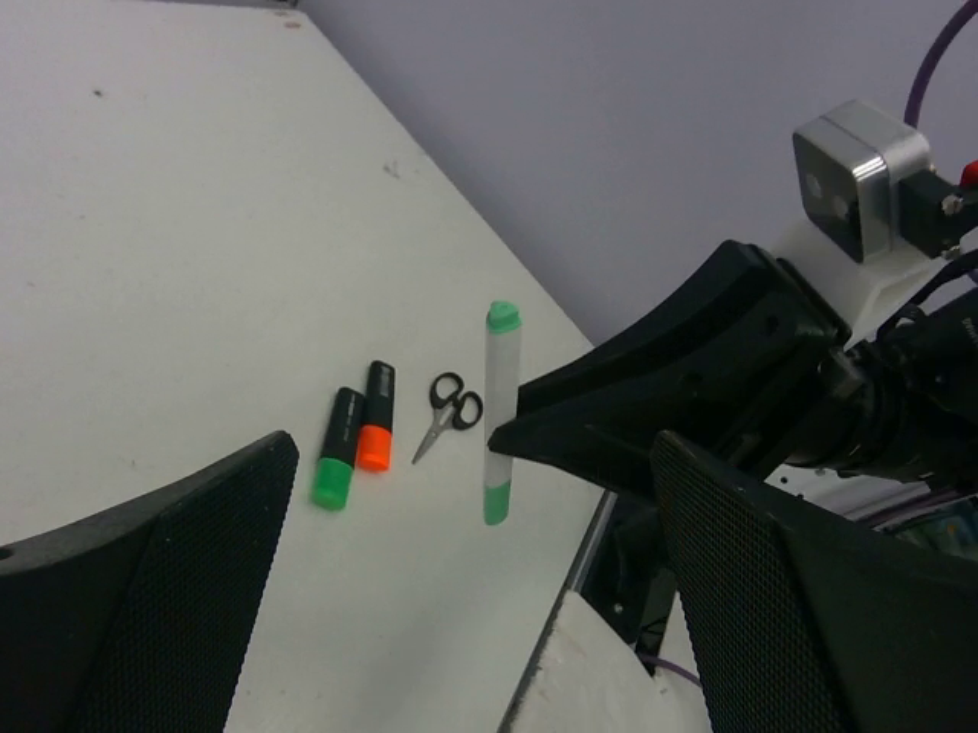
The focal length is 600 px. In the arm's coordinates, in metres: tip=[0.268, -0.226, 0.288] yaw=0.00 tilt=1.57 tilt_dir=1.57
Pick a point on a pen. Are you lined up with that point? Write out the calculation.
Pen: pixel (498, 413)
Where the gripper would land if lowered vertically: (145, 697)
Error right in the image ≈ 0.041 m
Error up in the image ≈ 0.059 m
Image right, in the arm's axes = (cos(yaw), sin(yaw)) = (cos(0.00), sin(0.00)) = (1.000, 0.000)
Image up, in the arm's axes = (-sin(yaw), cos(yaw)) = (0.000, 1.000)
Move = error right × image right + error up × image up = 0.041 × (1.000, 0.000) + 0.059 × (0.000, 1.000) = (0.041, 0.059) m
Goal = tip + move = (0.268, -0.226) + (0.041, 0.059) = (0.309, -0.167) m
Distance to move = √(0.041² + 0.059²) = 0.072 m
Lined up (within 0.02 m)? 0.072 ≥ 0.02, so no
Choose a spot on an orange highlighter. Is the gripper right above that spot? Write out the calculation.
Orange highlighter: pixel (372, 417)
Where the gripper would land if lowered vertically: (145, 697)
Error right in the image ≈ 0.093 m
Error up in the image ≈ 0.219 m
Image right, in the arm's axes = (cos(yaw), sin(yaw)) = (cos(0.00), sin(0.00)) = (1.000, 0.000)
Image up, in the arm's axes = (-sin(yaw), cos(yaw)) = (0.000, 1.000)
Move = error right × image right + error up × image up = 0.093 × (1.000, 0.000) + 0.219 × (0.000, 1.000) = (0.093, 0.219) m
Goal = tip + move = (0.268, -0.226) + (0.093, 0.219) = (0.361, -0.007) m
Distance to move = √(0.093² + 0.219²) = 0.238 m
Lined up (within 0.02 m)? 0.238 ≥ 0.02, so no
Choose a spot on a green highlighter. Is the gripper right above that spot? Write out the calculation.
Green highlighter: pixel (332, 448)
Where the gripper would land if lowered vertically: (145, 697)
Error right in the image ≈ 0.065 m
Error up in the image ≈ 0.177 m
Image right, in the arm's axes = (cos(yaw), sin(yaw)) = (cos(0.00), sin(0.00)) = (1.000, 0.000)
Image up, in the arm's axes = (-sin(yaw), cos(yaw)) = (0.000, 1.000)
Move = error right × image right + error up × image up = 0.065 × (1.000, 0.000) + 0.177 × (0.000, 1.000) = (0.065, 0.177) m
Goal = tip + move = (0.268, -0.226) + (0.065, 0.177) = (0.333, -0.049) m
Distance to move = √(0.065² + 0.177²) = 0.189 m
Lined up (within 0.02 m)? 0.189 ≥ 0.02, so no
